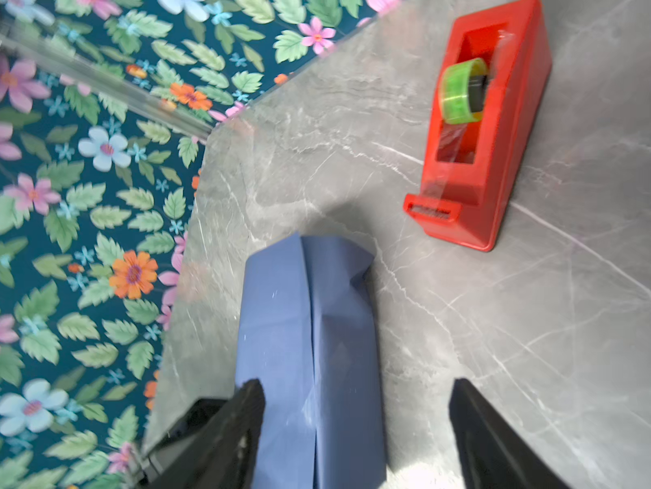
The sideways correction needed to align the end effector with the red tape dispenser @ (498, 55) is 10 cm right.
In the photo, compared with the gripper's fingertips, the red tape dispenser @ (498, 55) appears higher.
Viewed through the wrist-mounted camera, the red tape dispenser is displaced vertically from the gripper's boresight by 11 cm up.
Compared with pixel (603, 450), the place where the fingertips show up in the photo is higher.
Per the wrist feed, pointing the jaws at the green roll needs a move up.
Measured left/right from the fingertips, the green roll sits 7 cm right.
